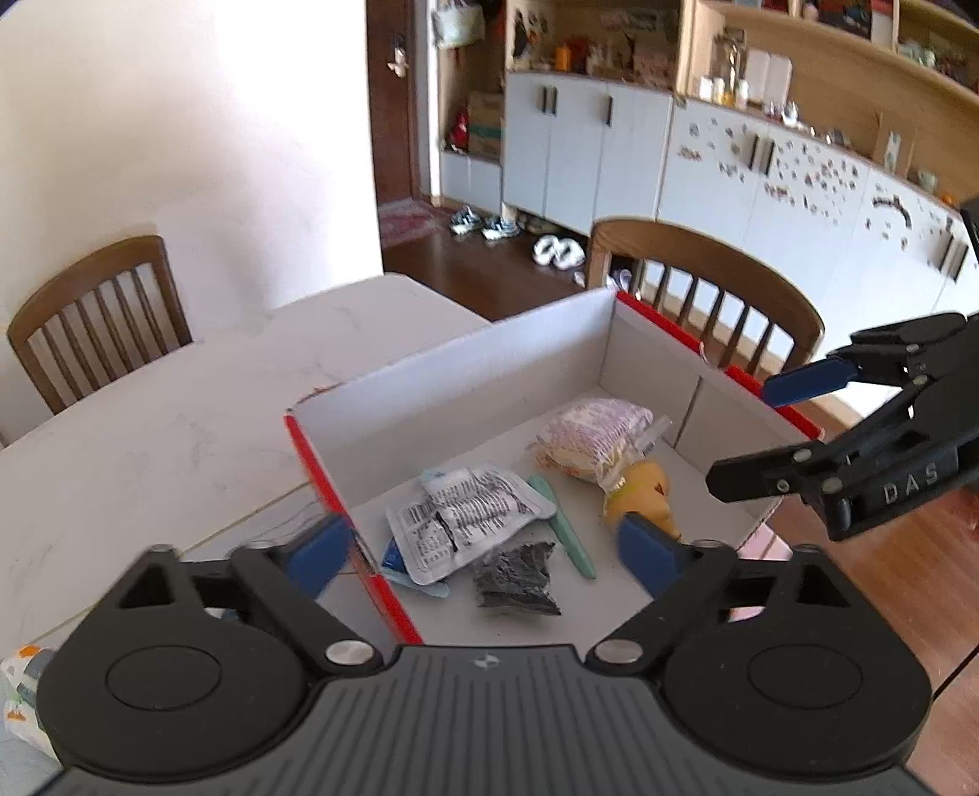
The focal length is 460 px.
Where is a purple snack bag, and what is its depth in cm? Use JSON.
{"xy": [594, 435], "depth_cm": 30.7}
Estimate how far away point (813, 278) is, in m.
1.331
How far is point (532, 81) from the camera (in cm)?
187.6
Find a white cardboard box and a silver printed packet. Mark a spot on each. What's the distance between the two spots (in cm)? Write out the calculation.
White cardboard box: at (459, 392), depth ≈ 32.7 cm
Silver printed packet: at (465, 515), depth ≈ 29.5 cm
Gap in the image plane ≈ 8.1 cm
Depth gap = 32.7 - 29.5 = 3.2 cm
Total distance = sqrt(gap in the image plane^2 + depth gap^2) = sqrt(8.1^2 + 3.2^2) = 8.7 cm
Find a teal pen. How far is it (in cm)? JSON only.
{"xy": [563, 533], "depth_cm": 31.0}
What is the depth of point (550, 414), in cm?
40.4
